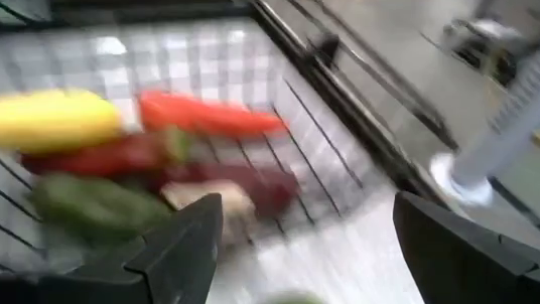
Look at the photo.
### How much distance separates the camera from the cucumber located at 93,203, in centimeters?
22.5

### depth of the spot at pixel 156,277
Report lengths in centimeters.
6.3

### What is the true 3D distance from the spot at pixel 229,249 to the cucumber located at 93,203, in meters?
0.104

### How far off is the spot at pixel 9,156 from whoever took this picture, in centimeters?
28.7

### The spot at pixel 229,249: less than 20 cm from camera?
no

